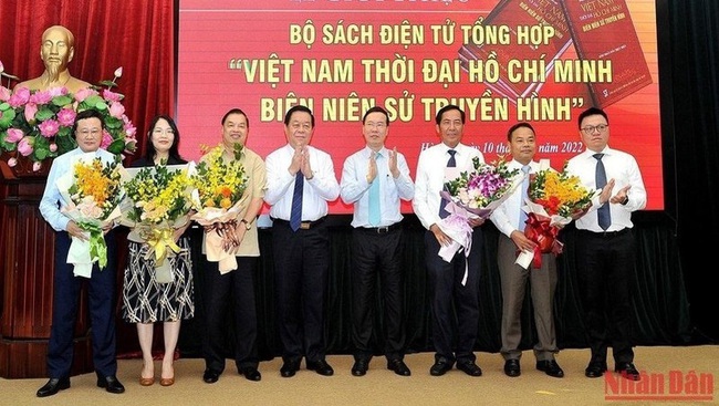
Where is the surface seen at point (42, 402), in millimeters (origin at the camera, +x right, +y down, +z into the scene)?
(-1551, 974, 2996)

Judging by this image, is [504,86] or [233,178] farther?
[504,86]

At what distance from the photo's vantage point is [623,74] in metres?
4.46

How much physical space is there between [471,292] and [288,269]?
3.51 ft

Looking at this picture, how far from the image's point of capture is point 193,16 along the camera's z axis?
429 centimetres

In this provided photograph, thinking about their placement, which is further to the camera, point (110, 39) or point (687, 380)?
point (110, 39)

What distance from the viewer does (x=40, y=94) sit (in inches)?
133

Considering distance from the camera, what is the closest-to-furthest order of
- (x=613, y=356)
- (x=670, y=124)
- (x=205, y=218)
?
(x=205, y=218), (x=613, y=356), (x=670, y=124)

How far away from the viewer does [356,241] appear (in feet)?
12.0

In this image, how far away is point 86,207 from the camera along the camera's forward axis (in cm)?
294

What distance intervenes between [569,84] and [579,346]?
6.26 feet

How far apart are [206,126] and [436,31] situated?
1.77 m

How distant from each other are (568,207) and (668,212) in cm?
159

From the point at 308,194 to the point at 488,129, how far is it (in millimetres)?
1532

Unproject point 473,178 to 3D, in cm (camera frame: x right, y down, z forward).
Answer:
(62, -13, 329)

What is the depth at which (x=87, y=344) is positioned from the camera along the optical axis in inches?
144

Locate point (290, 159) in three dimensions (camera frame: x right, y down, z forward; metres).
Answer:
(-0.41, -0.26, 3.64)

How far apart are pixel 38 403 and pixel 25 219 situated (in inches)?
42.8

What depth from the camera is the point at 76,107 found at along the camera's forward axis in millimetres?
3438

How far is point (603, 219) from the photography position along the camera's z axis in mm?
3479

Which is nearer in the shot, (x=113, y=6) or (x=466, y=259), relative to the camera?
(x=466, y=259)

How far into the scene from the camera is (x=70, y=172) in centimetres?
307

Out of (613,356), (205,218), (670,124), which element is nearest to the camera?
(205,218)
